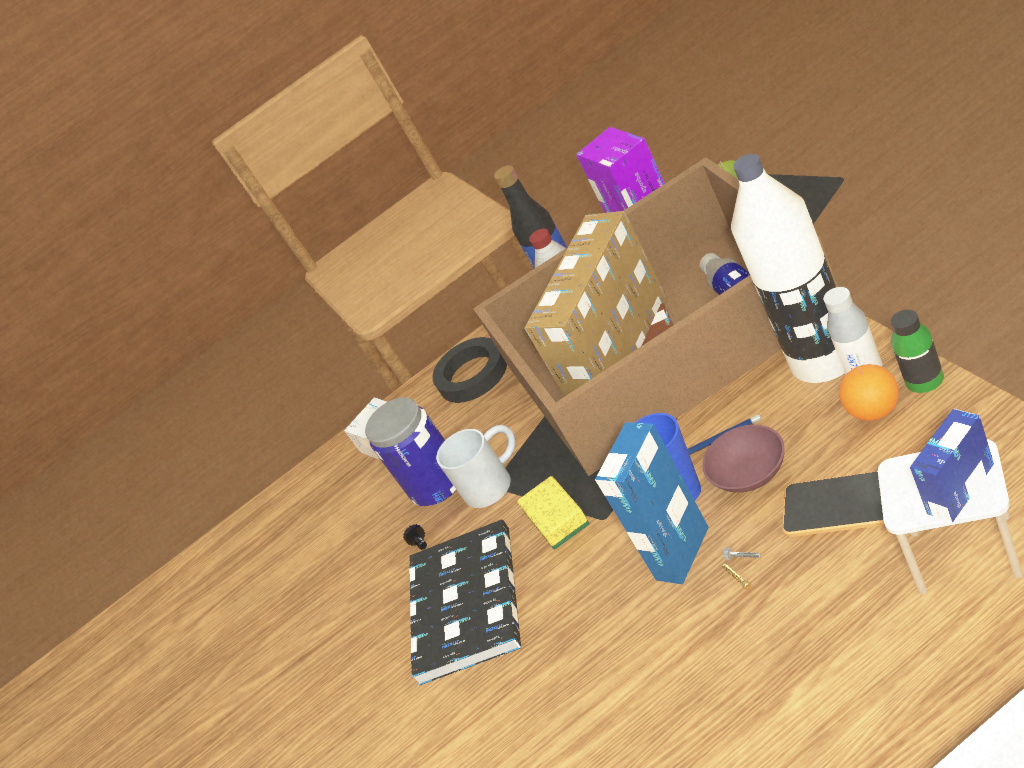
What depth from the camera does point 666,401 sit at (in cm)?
159.0

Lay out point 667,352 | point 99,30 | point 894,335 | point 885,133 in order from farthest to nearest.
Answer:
point 99,30
point 885,133
point 667,352
point 894,335

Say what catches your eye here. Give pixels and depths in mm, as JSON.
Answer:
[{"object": "bowl", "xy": [744, 458], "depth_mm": 1502}, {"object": "jar", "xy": [410, 450], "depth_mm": 1630}]

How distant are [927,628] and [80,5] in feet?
9.545

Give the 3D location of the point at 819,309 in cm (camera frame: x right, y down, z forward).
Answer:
(36.3, -8.8, 147.1)

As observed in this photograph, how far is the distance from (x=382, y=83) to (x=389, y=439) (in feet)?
4.821

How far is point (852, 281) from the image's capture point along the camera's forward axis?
9.232 feet

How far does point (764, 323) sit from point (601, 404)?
0.235 m

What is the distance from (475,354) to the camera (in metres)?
1.896

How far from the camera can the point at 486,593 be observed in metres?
1.511

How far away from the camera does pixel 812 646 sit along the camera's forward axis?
1279 mm

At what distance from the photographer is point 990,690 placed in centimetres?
116.1

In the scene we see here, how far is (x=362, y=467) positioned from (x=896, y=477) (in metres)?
0.844

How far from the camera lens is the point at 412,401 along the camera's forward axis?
5.422 feet

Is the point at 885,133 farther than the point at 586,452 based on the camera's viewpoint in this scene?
Yes

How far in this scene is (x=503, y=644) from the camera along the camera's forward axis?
144.7 centimetres

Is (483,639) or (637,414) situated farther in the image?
(637,414)

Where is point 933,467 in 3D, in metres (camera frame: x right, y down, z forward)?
(0.385, 0.076, 1.138)
